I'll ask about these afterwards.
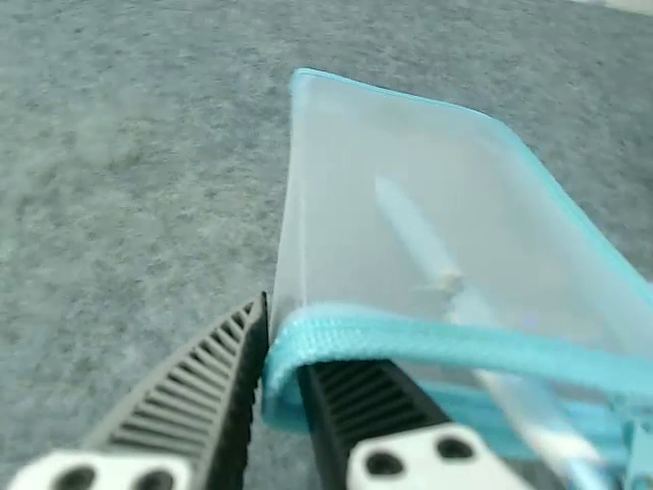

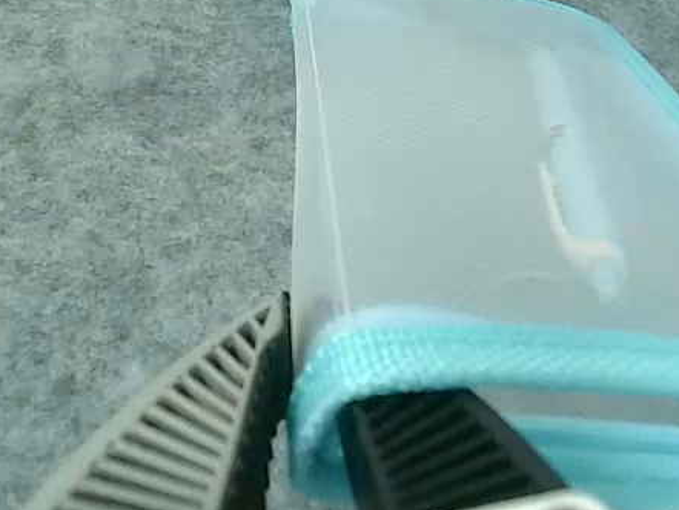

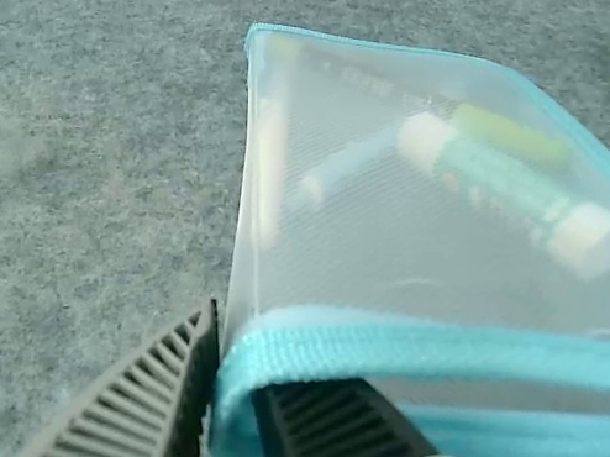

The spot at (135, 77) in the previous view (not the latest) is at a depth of 23.9 centimeters.
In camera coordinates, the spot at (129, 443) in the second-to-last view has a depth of 9.4 centimeters.
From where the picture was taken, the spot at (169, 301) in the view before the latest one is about 20.5 centimeters away.
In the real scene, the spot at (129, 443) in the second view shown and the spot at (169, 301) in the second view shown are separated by 11.4 centimeters, point to point.
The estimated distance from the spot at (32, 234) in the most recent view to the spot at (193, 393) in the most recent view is 14.2 centimeters.
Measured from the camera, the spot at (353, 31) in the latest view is 27.6 centimeters away.
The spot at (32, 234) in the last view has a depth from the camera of 21.3 centimeters.
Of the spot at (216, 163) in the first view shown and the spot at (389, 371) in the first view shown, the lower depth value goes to the spot at (389, 371) in the first view shown.
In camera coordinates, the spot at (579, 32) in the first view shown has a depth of 31.1 centimeters.
